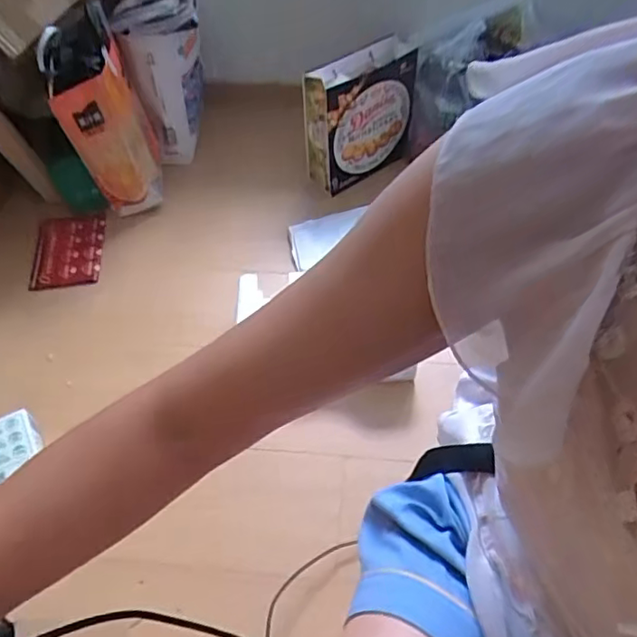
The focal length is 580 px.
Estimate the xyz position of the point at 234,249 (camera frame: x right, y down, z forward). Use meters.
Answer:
(-0.189, -0.156, 1.319)

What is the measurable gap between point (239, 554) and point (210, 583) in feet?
0.19

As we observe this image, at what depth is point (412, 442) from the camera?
930 millimetres

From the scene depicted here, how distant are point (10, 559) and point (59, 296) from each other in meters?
0.96

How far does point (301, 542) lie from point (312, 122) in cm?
82.9

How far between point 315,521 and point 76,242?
806mm

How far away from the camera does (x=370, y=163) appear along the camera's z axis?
136.2cm

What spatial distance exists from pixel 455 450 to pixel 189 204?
1.00 m

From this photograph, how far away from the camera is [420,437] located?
0.93 metres

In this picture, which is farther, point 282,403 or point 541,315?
point 282,403

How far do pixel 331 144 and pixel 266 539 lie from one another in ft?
2.64

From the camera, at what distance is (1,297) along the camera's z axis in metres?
1.29

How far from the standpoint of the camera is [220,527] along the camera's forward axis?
35.16 inches

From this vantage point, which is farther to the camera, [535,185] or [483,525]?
[483,525]

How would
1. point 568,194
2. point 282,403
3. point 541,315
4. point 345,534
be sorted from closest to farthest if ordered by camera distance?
point 568,194
point 541,315
point 282,403
point 345,534

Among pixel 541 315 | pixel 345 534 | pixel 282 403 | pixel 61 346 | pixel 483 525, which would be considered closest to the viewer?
pixel 541 315

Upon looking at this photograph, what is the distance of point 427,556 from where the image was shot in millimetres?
470

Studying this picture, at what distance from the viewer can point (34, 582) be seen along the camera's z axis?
35.6cm

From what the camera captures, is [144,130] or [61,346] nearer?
[61,346]

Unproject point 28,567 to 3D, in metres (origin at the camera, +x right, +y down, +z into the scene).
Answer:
(-0.175, 0.151, 0.352)

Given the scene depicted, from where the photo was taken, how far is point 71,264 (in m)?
1.23

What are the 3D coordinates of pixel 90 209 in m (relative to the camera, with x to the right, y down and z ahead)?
(-0.549, -0.262, 1.403)

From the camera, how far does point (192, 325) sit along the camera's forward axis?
1245 mm
